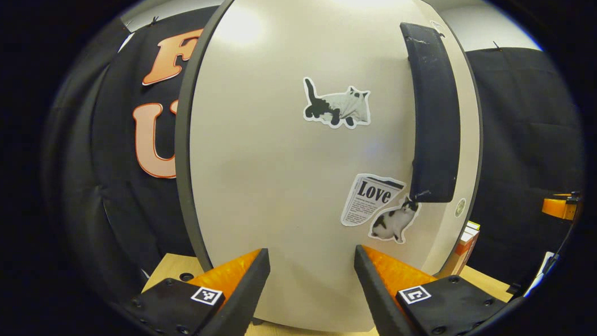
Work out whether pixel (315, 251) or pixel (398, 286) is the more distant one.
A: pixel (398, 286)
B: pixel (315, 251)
B
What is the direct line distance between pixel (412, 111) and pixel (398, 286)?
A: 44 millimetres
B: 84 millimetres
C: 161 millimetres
C
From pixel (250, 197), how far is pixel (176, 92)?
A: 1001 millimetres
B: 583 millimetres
B
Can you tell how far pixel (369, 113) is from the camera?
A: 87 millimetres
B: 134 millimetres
B
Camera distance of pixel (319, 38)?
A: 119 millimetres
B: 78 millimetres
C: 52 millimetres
A
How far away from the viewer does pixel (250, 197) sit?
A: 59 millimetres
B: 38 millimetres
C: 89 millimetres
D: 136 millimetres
D
